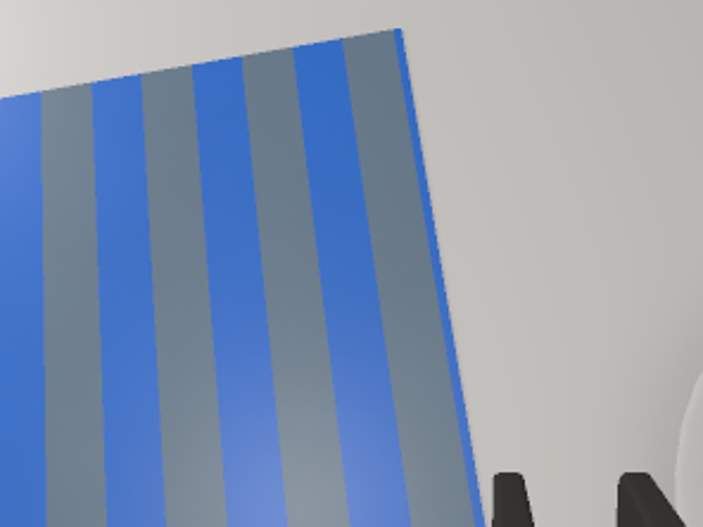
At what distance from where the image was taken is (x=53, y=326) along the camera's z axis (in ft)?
1.104

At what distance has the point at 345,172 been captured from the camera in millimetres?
337

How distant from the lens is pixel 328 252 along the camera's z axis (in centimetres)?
32.8

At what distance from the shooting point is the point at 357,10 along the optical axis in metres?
0.360

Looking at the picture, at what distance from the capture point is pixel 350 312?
31.9 centimetres

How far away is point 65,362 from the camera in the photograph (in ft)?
1.086
